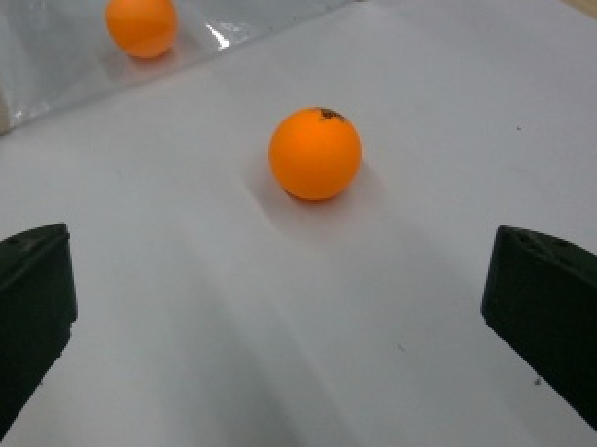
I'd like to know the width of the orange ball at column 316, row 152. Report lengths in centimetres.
3.7 centimeters

